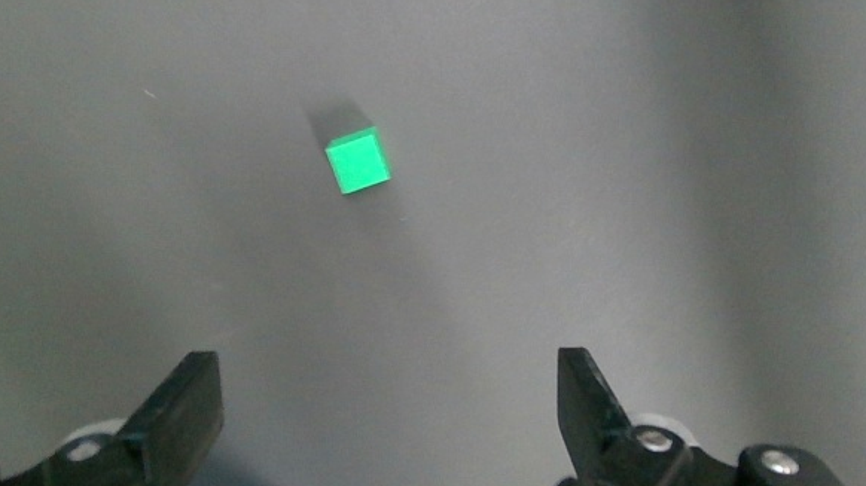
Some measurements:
Does pointing the jaws straight at the green cube require an upward or a downward shift in the gripper camera image? Up.
how far ahead along the gripper direction is the green cube
Use metres. 0.251 m forward.
sideways offset the green cube vs gripper
Use metres. Looks like 0.039 m to the left.
